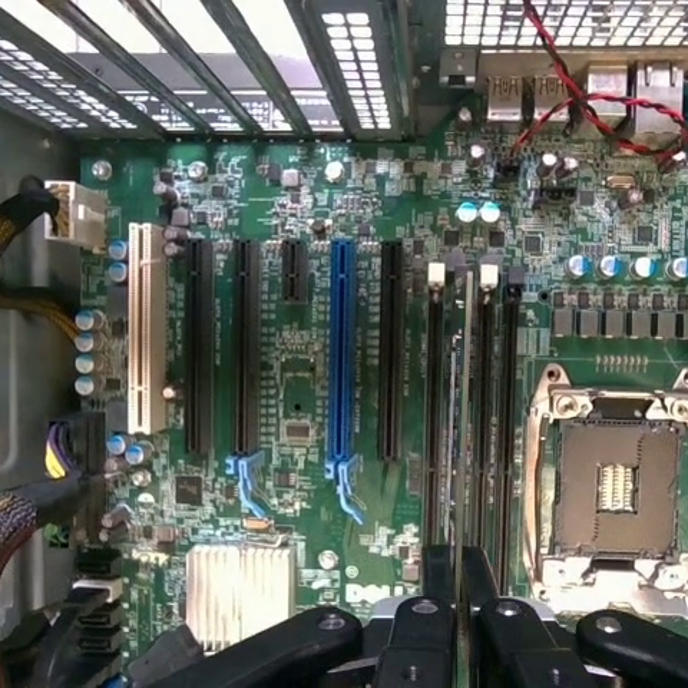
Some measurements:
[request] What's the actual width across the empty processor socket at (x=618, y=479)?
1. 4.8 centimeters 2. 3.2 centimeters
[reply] 1
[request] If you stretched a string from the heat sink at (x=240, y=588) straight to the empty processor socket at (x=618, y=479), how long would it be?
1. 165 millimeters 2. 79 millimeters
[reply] 1
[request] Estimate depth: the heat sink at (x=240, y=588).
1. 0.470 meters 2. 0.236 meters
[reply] 2
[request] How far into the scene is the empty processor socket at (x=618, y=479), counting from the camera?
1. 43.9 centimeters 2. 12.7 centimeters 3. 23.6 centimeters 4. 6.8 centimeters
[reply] 3
